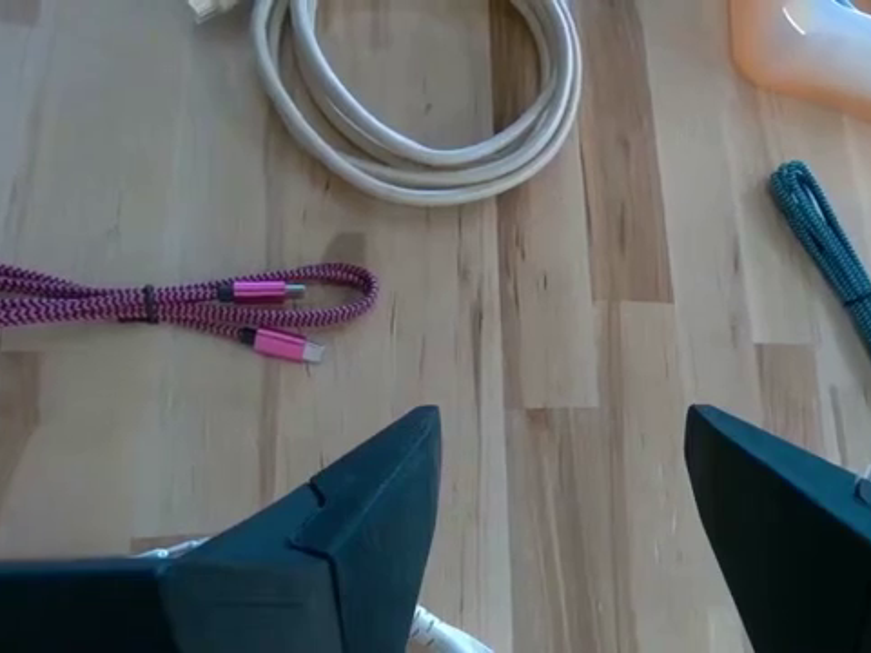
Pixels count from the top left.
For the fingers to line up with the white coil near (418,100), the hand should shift 58 millimeters left.
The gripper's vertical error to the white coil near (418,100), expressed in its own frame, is 60 millimeters up.
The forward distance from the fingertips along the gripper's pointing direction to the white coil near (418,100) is 197 millimeters.
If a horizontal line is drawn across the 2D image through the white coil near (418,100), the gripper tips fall below it.
